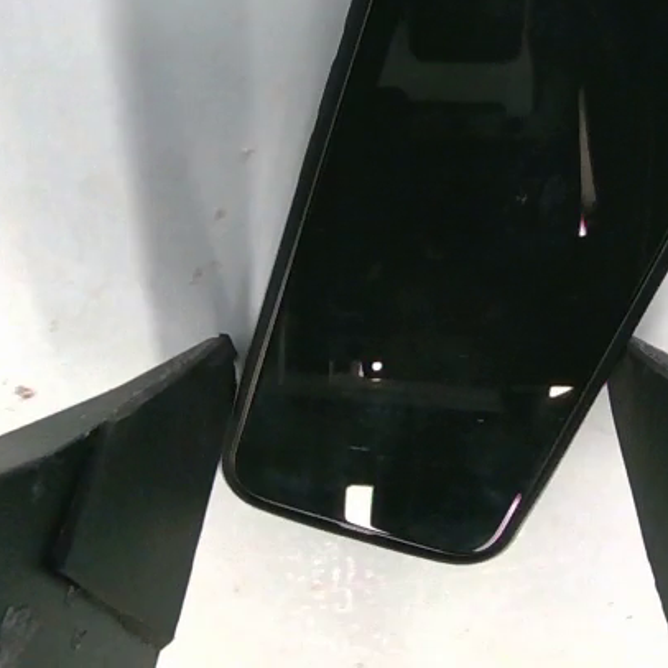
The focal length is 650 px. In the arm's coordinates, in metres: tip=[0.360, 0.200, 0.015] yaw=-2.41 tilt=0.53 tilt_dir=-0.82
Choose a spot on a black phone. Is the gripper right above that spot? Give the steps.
Black phone: pixel (565, 46)
Spot straight below the gripper: (418, 349)
Offset right in the picture ≈ 0.028 m
Offset up in the picture ≈ 0.067 m
Picture right, in the arm's axes = (cos(yaw), sin(yaw)) = (cos(-2.41), sin(-2.41)) = (-0.744, -0.668)
Picture up, in the arm's axes = (-sin(yaw), cos(yaw)) = (0.668, -0.744)
Move = offset right × picture right + offset up × picture up = 0.028 × (-0.744, -0.668) + 0.067 × (0.668, -0.744) = (0.024, -0.069) m
Goal = tip + move = (0.360, 0.200) + (0.024, -0.069) = (0.384, 0.131) m
Distance to move = √(0.024² + (-0.069)²) = 0.073 m
Lined up (within 0.02 m)? 0.073 ≥ 0.02, so no
